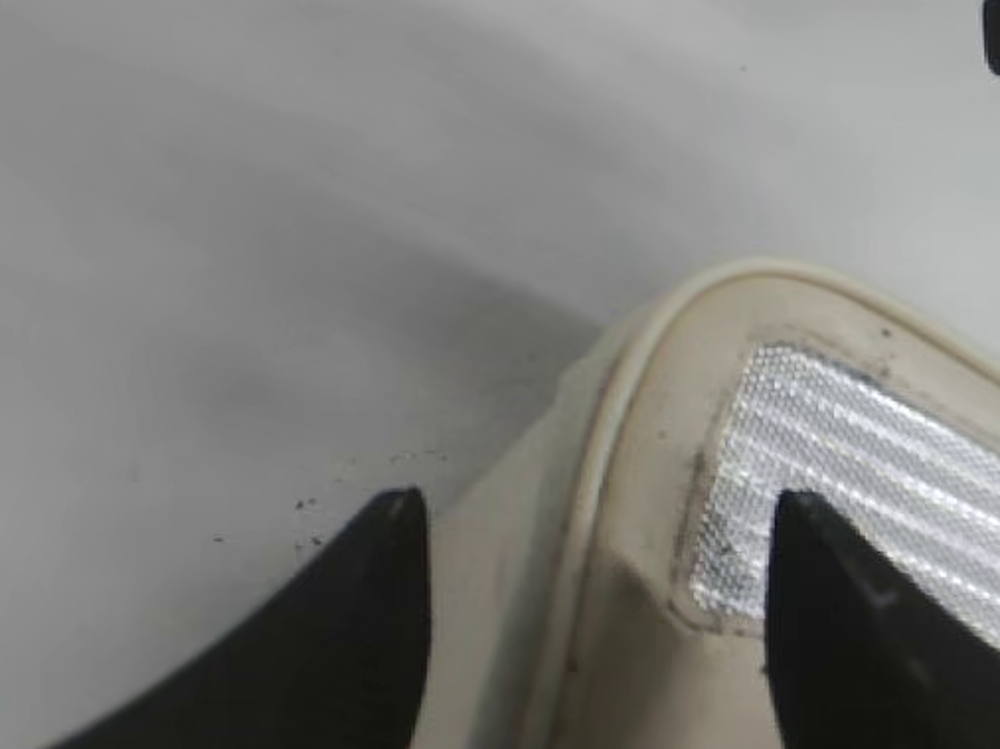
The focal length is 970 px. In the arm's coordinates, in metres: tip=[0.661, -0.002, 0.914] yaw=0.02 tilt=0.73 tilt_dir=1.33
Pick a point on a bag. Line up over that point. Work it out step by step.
Bag: pixel (637, 423)
Going straight down, the gripper lands at: (572, 583)
Error right in the image ~ 0.010 m
Error up in the image ~ 0.023 m
Image right, in the arm's axes = (cos(yaw), sin(yaw)) = (cos(0.02), sin(0.02)) = (1.000, 0.020)
Image up, in the arm's axes = (-sin(yaw), cos(yaw)) = (-0.020, 1.000)
Move = error right * image right + error up * image up = 0.010 * (1.000, 0.020) + 0.023 * (-0.020, 1.000) = (0.010, 0.023) m
Target = tip + move = (0.661, -0.002) + (0.010, 0.023) = (0.671, 0.021) m
Length of the move = sqrt(0.010**2 + 0.023**2) = 0.025 m
Lined up before moving (within 0.02 m)? 0.025 >= 0.02, so no
